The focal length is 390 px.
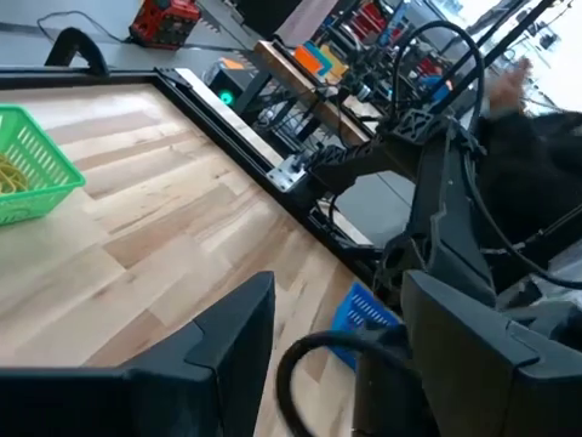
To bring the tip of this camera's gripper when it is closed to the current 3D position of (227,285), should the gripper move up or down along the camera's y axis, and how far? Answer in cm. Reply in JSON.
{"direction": "down", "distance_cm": 6.9}

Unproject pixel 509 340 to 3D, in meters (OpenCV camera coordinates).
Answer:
(0.038, 0.021, 0.065)

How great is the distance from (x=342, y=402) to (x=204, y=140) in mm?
519

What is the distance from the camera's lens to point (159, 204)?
0.547 m

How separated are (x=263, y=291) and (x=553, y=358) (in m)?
0.057

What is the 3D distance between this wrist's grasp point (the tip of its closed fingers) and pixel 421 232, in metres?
0.183

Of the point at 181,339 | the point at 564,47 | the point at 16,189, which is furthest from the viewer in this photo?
the point at 564,47

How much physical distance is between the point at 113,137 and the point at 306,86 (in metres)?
1.296

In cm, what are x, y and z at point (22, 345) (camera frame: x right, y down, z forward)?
(-21.5, 10.2, 32.1)

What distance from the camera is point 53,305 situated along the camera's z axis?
35.9cm

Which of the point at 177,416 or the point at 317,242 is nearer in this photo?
the point at 177,416

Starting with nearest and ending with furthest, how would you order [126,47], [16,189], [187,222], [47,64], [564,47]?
[16,189], [187,222], [47,64], [126,47], [564,47]

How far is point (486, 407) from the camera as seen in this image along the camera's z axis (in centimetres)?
6.5

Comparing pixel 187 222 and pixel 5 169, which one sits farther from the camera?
pixel 187 222

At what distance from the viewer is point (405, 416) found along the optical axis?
20.4 centimetres

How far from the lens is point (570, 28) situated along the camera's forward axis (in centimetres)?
378.4

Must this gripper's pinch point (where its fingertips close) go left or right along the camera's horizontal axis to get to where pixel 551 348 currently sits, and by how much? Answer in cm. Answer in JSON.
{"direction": "right", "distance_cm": 2.8}

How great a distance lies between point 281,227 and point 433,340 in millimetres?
638

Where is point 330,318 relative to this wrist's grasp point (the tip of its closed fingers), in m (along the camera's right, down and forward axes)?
(0.048, 0.139, 0.512)

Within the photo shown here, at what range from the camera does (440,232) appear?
26.4 cm

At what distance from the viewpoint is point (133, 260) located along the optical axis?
452 mm

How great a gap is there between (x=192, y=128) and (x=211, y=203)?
209mm

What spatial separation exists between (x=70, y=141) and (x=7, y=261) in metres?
0.213

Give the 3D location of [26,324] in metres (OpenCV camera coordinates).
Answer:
(-0.220, 0.088, 0.333)

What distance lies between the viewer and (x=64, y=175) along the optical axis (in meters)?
0.407

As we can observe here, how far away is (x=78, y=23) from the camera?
2.632 meters

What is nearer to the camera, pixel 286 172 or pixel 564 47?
pixel 286 172
